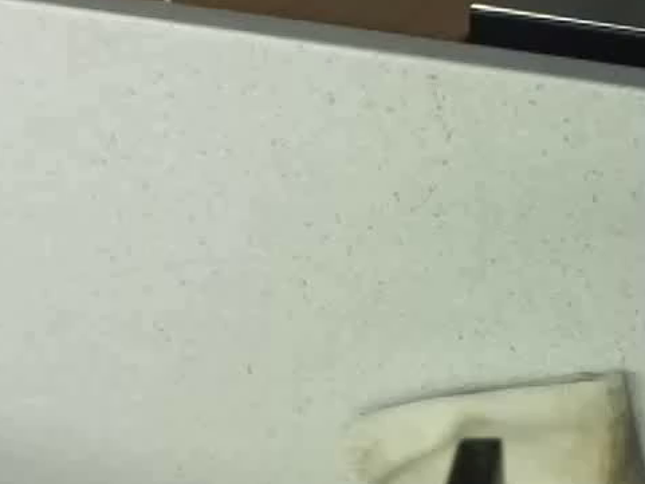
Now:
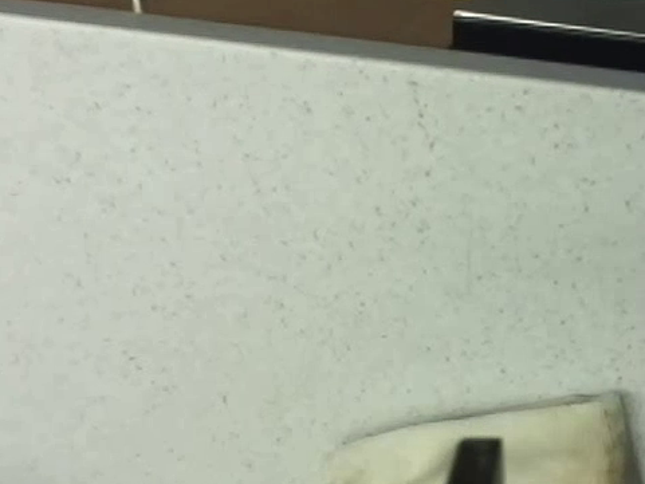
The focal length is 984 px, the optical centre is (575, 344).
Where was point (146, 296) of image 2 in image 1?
[176, 272]
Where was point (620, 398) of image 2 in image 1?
[623, 377]
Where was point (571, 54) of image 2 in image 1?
[583, 48]
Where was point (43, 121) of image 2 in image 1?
[81, 105]
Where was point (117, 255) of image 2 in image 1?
[149, 232]
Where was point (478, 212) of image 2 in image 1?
[491, 200]
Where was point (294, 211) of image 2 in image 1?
[317, 195]
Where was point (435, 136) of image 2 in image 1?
[452, 127]
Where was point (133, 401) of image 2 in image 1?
[162, 370]
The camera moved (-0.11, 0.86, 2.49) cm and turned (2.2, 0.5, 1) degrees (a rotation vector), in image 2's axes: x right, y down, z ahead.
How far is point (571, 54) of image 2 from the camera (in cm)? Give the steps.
Match in image 1: (583, 48)
Lens distortion: small
Corrected for the turn = (583, 48) rotated by (-2.2, -0.5, -1) degrees = (570, 89)
Parallax in y = 89 − 54 = 35 px
Pixels from centre = 89 − 344 = -255 px
Depth = (focal length × move down − pixels from centre × move ahead) / parallax = (984 × 0.86 − (-255) × 2.49) / 35 = (846.24 − (-634.95)) / 35 = 1481.19 / 35 = 42.3 cm
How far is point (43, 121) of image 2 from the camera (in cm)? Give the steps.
Match in image 1: (81, 105)
Lens distortion: small
Corrected for the turn = (81, 105) rotated by (-2.2, -0.5, -1) degrees = (71, 152)
Parallax in y = 152 − 121 = 31 px
Pixels from centre = 152 − 344 = -192 px
Depth = (focal length × move down − pixels from centre × move ahead) / parallax = (984 × 0.86 − (-192) × 2.49) / 31 = (846.24 − (-478.08)) / 31 = 1324.32 / 31 = 42.7 cm
